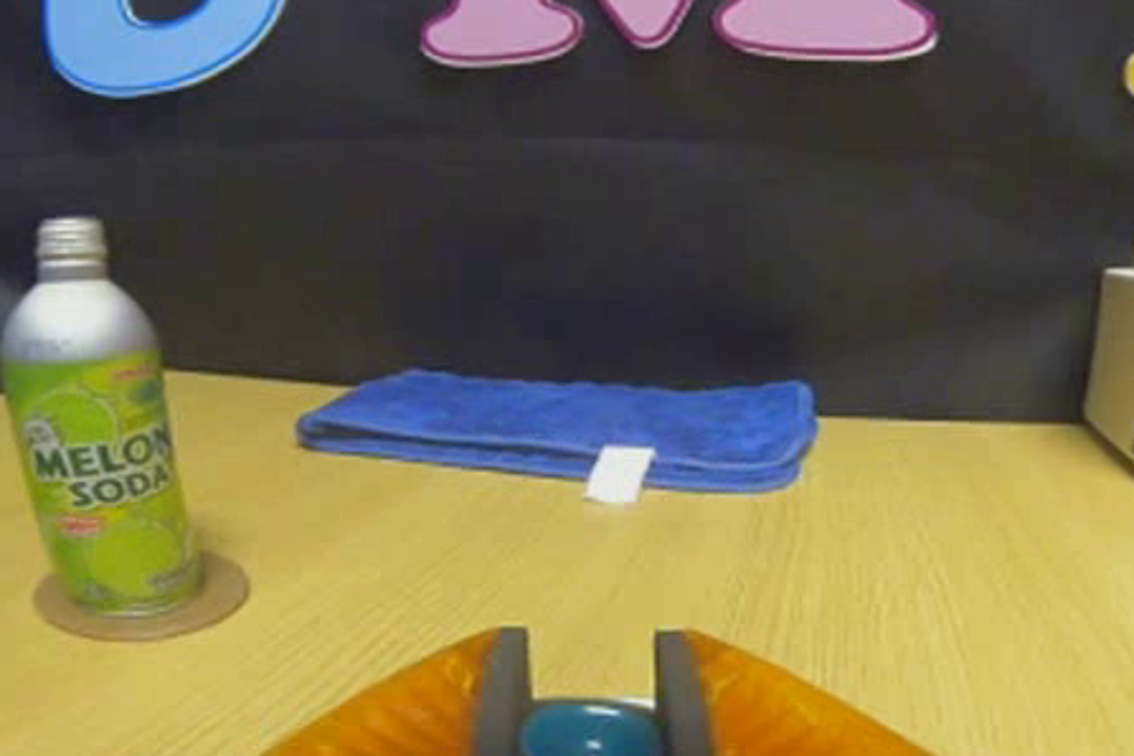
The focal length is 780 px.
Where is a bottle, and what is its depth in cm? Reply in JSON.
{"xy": [82, 366], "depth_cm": 22.4}
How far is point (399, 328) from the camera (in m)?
0.640
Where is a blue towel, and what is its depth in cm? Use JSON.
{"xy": [724, 437], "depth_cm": 51.2}
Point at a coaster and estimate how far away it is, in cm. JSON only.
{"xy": [216, 594], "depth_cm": 28.7}
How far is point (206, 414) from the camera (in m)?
0.570
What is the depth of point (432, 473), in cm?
47.1
